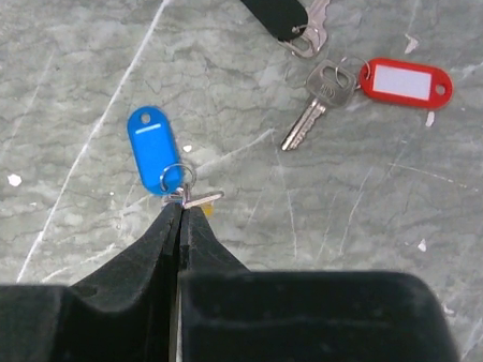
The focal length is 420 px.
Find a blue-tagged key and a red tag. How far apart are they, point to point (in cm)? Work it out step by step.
Blue-tagged key: pixel (150, 133), depth ~ 22.6 cm
Red tag: pixel (391, 80), depth ~ 21.8 cm
Difference in the image plane ~ 12.8 cm
Depth difference = 22.6 - 21.8 = 0.8 cm
Total distance = sqrt(difference in the image plane**2 + depth difference**2) = sqrt(12.8**2 + 0.8**2) = 12.8 cm
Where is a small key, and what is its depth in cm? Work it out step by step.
Pixel: (328, 93)
Opposite edges: (293, 149), (340, 68)
Apparent size = sqrt((340 - 293)**2 + (149 - 68)**2) = 94 px
True size ~ 5.0 cm
Depth = focal length * true size / apparent size = 420 * 5.0 / 94 = 22.3 cm
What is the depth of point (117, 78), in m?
0.231
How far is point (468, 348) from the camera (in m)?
0.219
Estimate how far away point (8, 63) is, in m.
0.235
